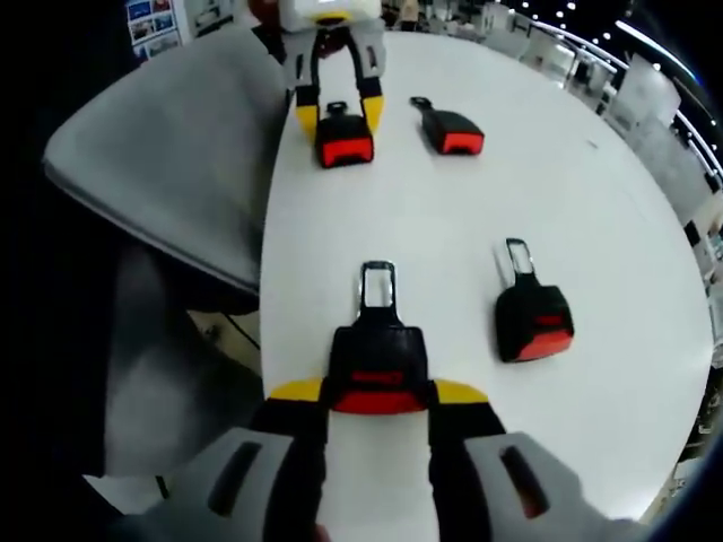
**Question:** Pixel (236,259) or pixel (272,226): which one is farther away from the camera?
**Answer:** Pixel (272,226)

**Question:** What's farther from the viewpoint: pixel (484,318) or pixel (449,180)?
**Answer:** Pixel (449,180)

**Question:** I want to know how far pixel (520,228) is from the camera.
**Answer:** Roughly 17.3 centimetres

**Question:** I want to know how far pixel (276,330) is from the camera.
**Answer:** Roughly 14.1 centimetres

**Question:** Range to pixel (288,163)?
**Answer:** Roughly 21.3 centimetres

